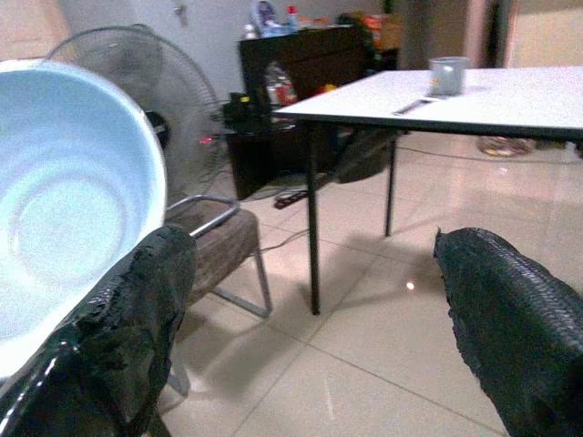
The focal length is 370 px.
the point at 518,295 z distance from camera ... 7 centimeters
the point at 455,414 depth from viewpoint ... 84 centimeters
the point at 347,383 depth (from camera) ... 94 centimeters
